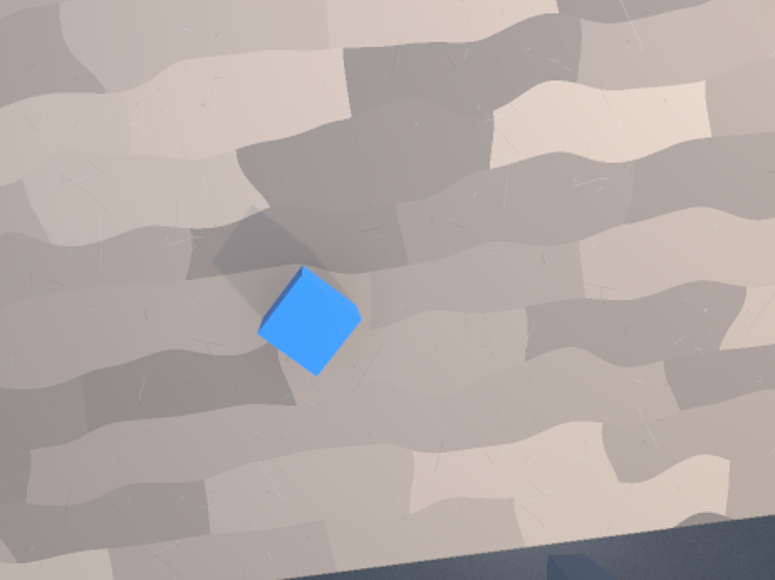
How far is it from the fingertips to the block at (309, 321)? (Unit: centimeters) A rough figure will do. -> 22 cm
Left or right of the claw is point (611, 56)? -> Right
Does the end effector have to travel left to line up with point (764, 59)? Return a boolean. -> False
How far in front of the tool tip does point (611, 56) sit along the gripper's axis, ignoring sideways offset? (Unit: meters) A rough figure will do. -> 0.26 m
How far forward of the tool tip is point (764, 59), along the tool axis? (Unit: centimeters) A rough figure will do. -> 26 cm
